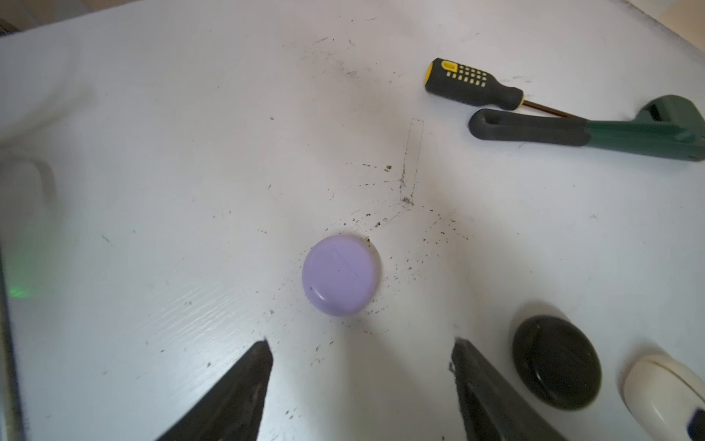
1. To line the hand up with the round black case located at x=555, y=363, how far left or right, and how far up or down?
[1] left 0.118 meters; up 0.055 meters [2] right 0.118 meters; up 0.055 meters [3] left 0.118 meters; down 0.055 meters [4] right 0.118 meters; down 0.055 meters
[4] right 0.118 meters; down 0.055 meters
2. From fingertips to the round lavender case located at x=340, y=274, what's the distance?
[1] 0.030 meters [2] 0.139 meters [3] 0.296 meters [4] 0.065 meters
[4] 0.065 meters
